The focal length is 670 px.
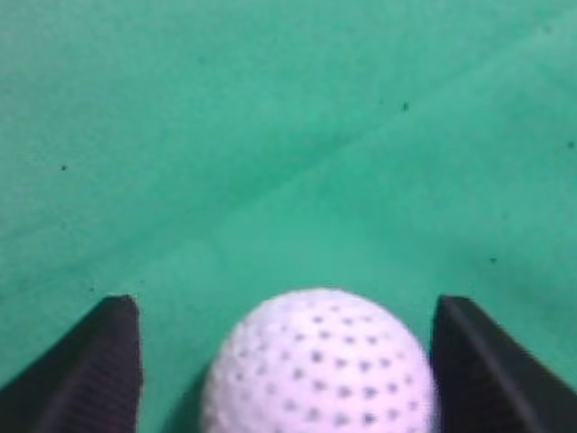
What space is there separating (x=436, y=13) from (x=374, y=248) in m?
0.05

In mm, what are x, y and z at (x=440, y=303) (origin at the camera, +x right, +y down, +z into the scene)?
(26, 15, 116)

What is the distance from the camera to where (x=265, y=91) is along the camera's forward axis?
136 millimetres

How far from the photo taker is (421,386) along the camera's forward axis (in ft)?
0.35

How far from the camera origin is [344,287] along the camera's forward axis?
0.14 meters

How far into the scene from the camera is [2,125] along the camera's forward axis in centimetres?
12.8

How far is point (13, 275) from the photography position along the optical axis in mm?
130

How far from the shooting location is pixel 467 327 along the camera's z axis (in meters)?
0.10

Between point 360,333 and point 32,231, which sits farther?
point 32,231

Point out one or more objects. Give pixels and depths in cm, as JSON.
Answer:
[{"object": "golf ball", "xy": [320, 407], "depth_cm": 9.9}]

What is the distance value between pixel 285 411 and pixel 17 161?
2.79 inches

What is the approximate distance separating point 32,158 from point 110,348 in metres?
0.05

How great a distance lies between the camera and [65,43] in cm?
13.0

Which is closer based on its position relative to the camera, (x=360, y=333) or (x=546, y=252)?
(x=360, y=333)

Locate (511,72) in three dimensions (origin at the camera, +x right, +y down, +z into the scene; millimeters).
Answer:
(48, -31, 144)

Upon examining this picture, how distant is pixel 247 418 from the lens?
10.0 centimetres

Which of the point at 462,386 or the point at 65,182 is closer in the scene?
the point at 462,386

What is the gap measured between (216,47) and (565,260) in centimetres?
8.7
